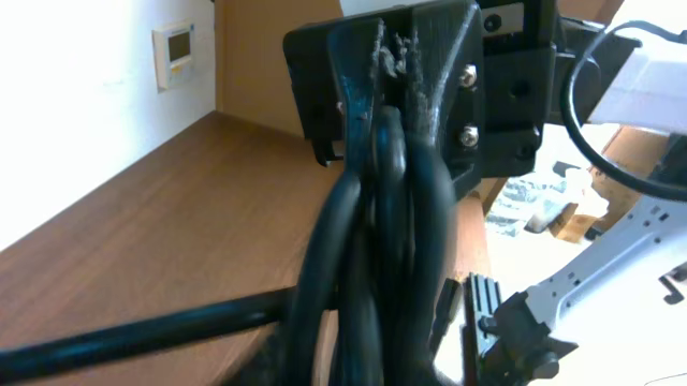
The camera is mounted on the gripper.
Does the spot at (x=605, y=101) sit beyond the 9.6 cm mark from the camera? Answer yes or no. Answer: yes
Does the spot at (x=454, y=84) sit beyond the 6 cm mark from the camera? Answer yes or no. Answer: yes
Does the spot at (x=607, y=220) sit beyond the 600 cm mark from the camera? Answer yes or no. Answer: no
